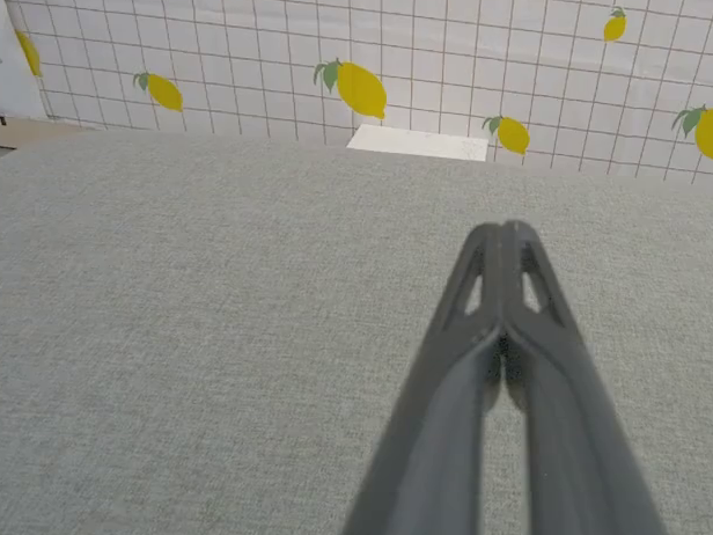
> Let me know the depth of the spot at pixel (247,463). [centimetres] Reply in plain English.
Somewhere near 24.1cm.
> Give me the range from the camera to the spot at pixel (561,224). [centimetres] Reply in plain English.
Maybe 35.1cm.
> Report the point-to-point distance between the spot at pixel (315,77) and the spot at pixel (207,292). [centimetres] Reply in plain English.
Somewhere around 71.4cm.
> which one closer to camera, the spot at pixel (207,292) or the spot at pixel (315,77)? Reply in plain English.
It's the spot at pixel (207,292).
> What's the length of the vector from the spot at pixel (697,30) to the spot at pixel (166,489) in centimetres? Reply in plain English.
roughly 87.2cm
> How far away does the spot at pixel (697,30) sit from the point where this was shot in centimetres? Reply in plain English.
Roughly 73.5cm.
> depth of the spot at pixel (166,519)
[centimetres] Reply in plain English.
Around 22.8cm.
